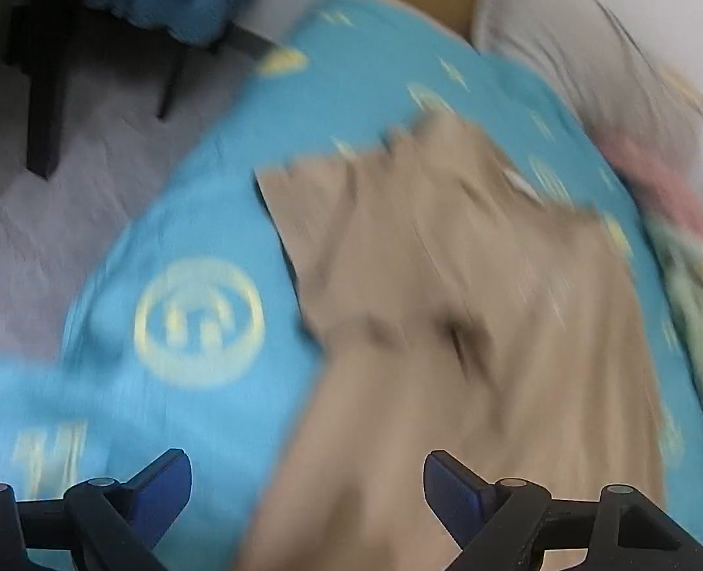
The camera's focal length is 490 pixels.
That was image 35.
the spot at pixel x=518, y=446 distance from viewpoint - 301 mm
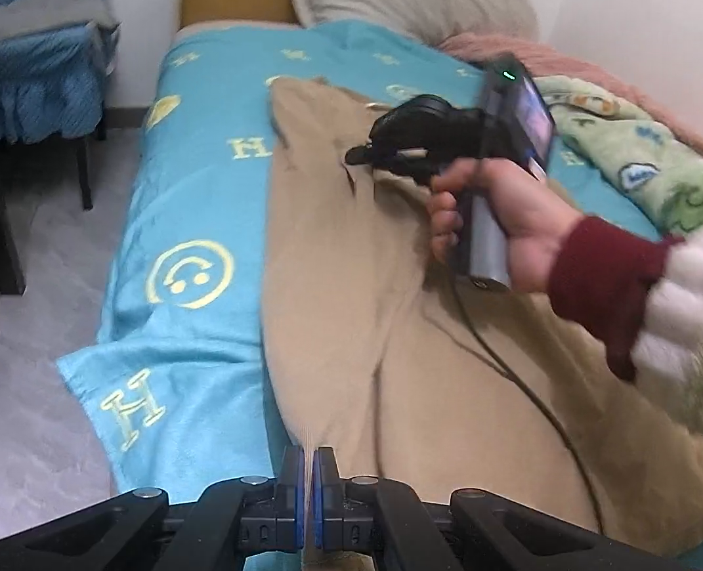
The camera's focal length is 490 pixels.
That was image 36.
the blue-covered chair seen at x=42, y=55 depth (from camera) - 686 mm
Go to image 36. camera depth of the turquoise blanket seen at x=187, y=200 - 435 mm
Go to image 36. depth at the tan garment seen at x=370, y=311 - 347 mm
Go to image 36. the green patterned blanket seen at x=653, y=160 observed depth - 722 mm
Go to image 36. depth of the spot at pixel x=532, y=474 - 289 mm
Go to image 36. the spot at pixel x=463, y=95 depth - 854 mm
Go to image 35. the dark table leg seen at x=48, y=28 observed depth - 491 mm
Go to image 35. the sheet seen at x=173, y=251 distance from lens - 299 mm
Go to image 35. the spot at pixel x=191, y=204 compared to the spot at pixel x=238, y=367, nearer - The spot at pixel x=238, y=367
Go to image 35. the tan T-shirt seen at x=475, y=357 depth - 320 mm
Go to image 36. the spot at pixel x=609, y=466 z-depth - 310 mm
